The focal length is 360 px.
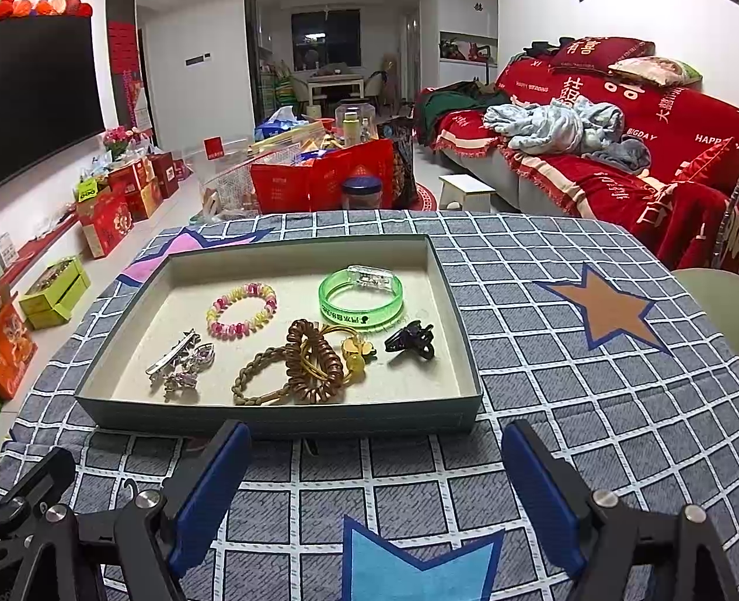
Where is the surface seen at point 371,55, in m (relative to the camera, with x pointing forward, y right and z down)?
(4.803, 0.020, -3.963)

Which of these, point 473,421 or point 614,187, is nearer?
point 473,421

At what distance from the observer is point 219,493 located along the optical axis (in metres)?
0.077

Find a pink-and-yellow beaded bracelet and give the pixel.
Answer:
[243,309]

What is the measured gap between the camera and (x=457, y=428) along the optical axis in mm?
212

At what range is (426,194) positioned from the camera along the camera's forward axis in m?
1.125

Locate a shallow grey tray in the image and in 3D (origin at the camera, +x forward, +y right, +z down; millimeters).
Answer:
(278, 419), at (199, -54, 69)

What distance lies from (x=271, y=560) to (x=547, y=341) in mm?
263

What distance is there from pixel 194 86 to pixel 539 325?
504.7 centimetres

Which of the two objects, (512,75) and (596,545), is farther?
(512,75)

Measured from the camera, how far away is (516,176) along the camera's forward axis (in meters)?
1.469

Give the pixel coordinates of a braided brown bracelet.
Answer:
(260, 378)

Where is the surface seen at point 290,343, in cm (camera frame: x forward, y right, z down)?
(24.4, -5.5, 2.9)

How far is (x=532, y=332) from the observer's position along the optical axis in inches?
11.37

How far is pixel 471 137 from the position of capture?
1.867 m

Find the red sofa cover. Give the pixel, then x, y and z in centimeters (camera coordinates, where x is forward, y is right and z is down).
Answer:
[647, 124], at (115.4, 128.5, -86.4)

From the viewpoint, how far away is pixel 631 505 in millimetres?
152

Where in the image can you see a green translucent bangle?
(361, 298)

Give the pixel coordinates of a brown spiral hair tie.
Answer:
[316,364]

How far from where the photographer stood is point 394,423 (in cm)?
20.5

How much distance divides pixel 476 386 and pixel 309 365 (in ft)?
0.369

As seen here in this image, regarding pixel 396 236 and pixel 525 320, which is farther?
pixel 396 236

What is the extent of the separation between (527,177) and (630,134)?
0.666 meters
